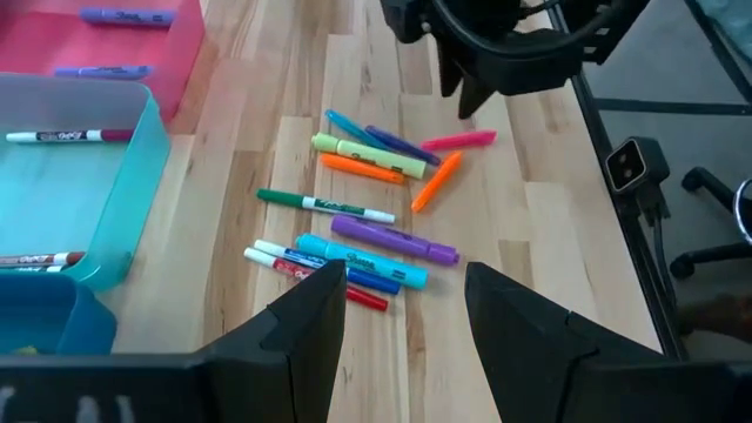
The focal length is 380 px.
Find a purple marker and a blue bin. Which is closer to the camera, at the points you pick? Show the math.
Purple marker: at (348, 227), depth ≈ 35.2 cm
Blue bin: at (55, 321), depth ≈ 30.9 cm
Compare the depths: 30.9 < 35.2
Closer to the camera: blue bin
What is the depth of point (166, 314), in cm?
31.9
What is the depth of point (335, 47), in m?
0.488
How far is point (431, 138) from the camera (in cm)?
42.8
